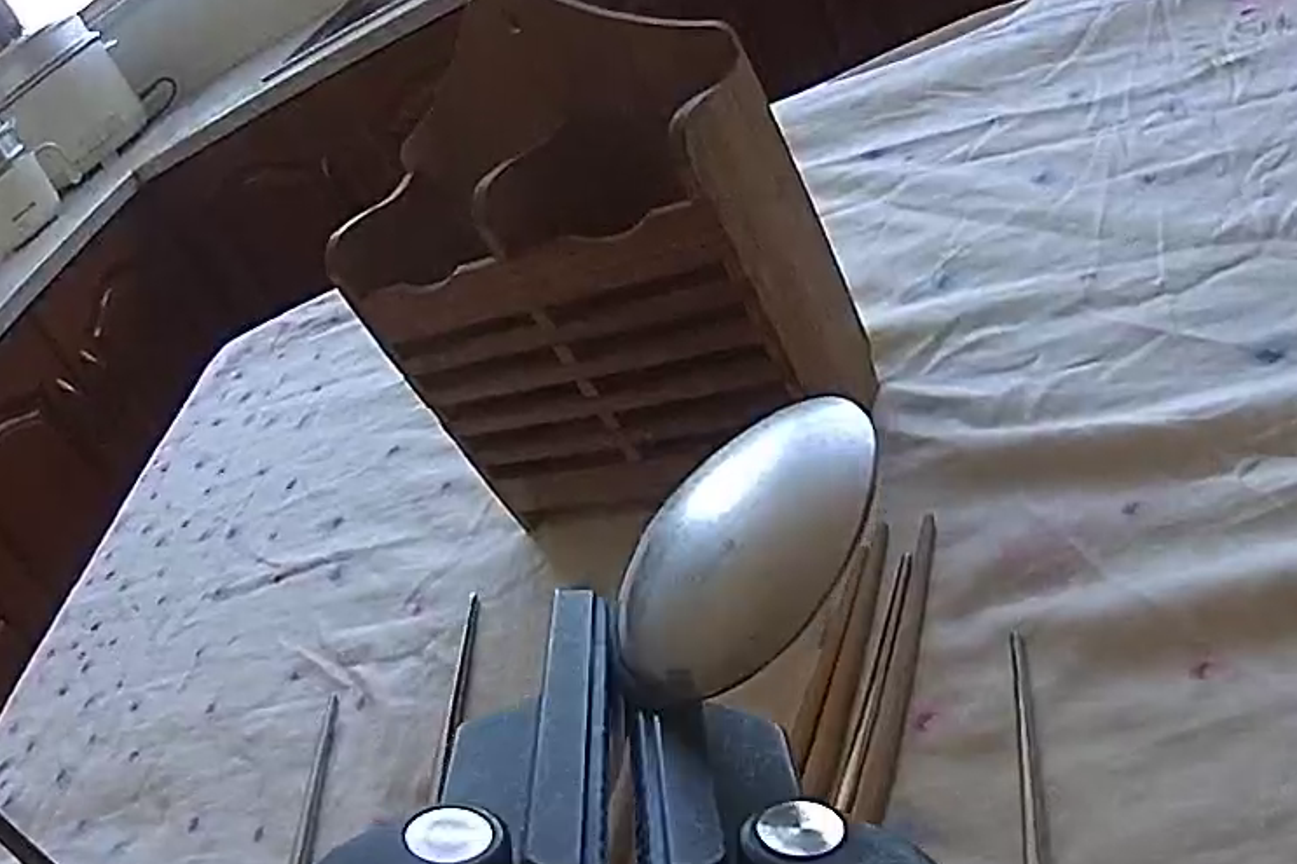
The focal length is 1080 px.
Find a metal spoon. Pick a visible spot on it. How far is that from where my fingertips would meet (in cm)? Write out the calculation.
Where the fingertips would meet: at (610, 639), depth ≈ 12.9 cm
Metal spoon: at (749, 543), depth ≈ 10.5 cm
Forward = object depth − fingertip depth = 10.5 − 12.9 = -2.4 cm
Right of the fingertips ≈ 1.3 cm
Down from the fingertips ≈ -1.7 cm
Straight-line distance = √(forward² + right² + down²) = √((-2.4)² + 1.3² + (-1.7)²) = 3.2 cm
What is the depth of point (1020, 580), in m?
0.284
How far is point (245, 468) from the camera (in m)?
0.602
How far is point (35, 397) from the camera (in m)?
1.320
